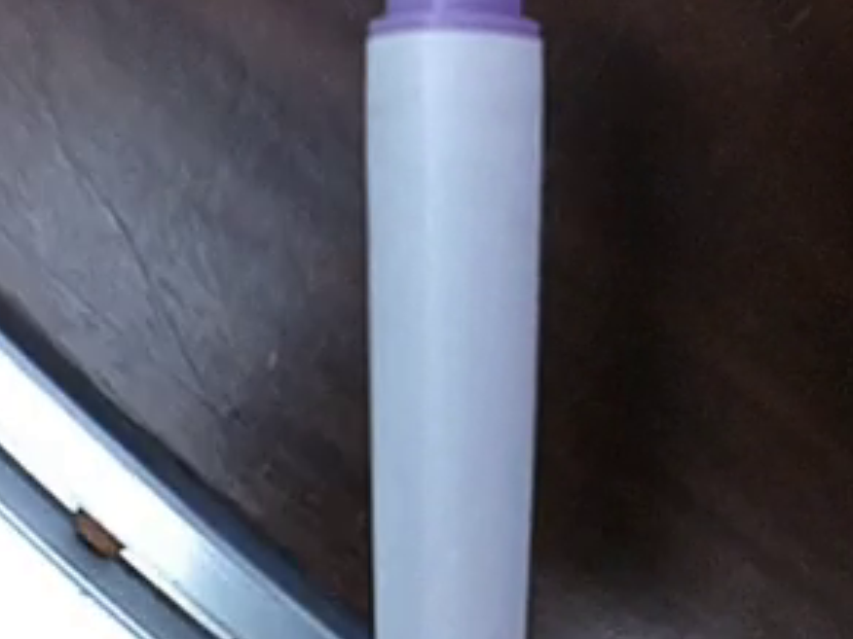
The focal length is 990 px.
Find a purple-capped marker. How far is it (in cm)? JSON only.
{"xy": [457, 56], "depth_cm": 6.6}
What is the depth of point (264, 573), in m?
0.130
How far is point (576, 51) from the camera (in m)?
0.120
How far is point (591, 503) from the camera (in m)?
0.128
